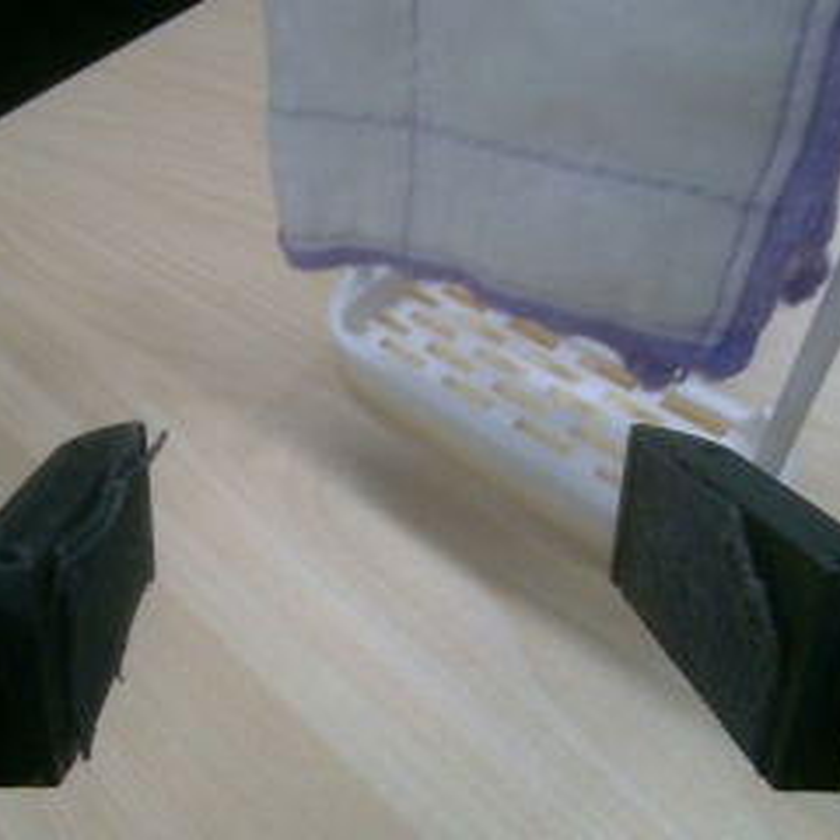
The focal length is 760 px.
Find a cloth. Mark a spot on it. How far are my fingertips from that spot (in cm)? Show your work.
Where the fingertips would meet: pixel (373, 464), depth ≈ 11.2 cm
Cloth: pixel (565, 152), depth ≈ 16.2 cm
Ahead = object depth − fingertip depth = 16.2 − 11.2 = 5.0 cm
Right of the fingertips ≈ 4.5 cm
Down from the fingertips ≈ -6.4 cm
Straight-line distance = √(ahead² + right² + down²) = √(5.0² + 4.5² + (-6.4)²) = 9.3 cm
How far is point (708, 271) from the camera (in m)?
0.158
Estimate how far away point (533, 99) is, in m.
0.159
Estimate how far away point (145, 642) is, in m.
0.242
